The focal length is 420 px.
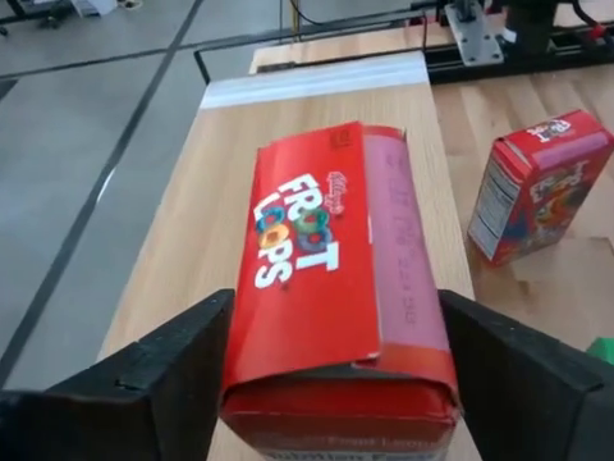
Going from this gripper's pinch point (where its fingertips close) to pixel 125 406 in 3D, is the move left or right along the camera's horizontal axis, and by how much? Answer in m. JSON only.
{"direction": "left", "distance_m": 0.031}

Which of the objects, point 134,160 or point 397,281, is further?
point 134,160

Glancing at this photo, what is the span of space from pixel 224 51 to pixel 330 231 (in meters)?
2.851

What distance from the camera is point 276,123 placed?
32.8 cm

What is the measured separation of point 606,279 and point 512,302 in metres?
0.082

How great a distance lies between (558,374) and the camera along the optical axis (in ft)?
0.208

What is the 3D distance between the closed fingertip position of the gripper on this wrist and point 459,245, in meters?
0.138

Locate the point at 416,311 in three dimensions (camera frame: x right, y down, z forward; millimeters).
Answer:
(20, 15, 77)

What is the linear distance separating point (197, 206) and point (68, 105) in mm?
2778

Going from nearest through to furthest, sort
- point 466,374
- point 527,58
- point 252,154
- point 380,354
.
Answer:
point 380,354 < point 466,374 < point 252,154 < point 527,58

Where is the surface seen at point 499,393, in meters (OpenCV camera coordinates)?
(0.036, 0.031, 0.078)

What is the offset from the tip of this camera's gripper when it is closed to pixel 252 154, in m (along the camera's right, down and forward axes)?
(-0.048, -0.077, 0.198)

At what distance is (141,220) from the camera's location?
177.2 centimetres

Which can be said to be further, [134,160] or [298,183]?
[134,160]

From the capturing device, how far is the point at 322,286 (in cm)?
7.9

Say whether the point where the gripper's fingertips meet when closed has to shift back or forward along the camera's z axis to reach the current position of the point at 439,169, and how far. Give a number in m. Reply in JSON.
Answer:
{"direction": "forward", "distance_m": 0.154}

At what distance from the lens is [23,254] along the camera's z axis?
1.761m

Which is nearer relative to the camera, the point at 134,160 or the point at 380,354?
the point at 380,354

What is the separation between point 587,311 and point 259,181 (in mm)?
343

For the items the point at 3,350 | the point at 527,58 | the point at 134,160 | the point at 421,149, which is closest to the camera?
the point at 421,149

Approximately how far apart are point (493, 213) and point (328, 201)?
0.952ft

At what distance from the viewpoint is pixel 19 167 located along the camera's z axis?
2198mm

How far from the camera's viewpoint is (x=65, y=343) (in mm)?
1427

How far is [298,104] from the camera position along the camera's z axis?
339 millimetres

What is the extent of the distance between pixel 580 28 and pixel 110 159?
2072 mm

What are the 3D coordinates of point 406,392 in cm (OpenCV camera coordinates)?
(1.7, 2.8, 7.3)

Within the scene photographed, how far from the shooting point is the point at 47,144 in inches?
90.62
